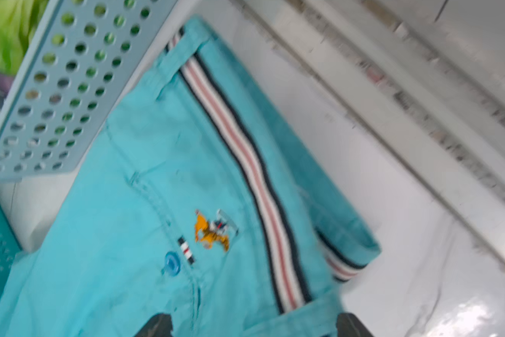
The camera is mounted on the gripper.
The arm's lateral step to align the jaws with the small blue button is 6.4cm left.
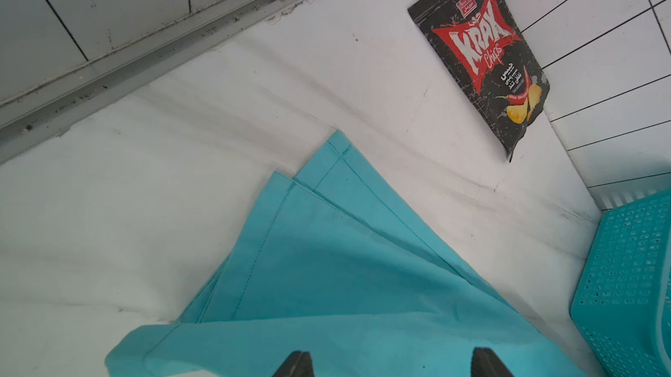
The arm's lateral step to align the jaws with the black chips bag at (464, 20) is 10.2cm right.
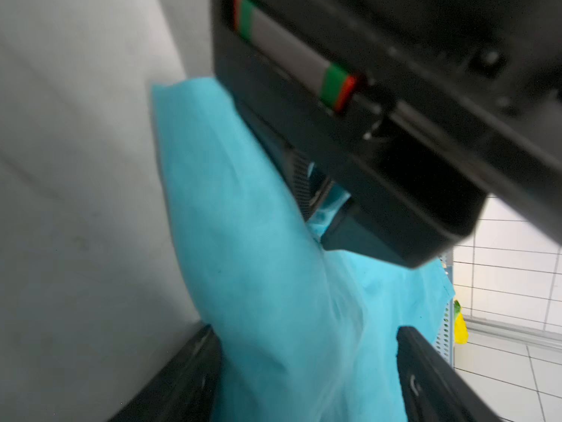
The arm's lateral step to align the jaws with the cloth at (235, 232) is 2.3cm left.
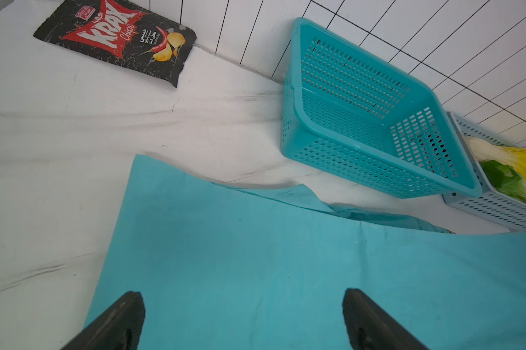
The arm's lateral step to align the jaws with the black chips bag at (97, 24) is 21.5cm left.
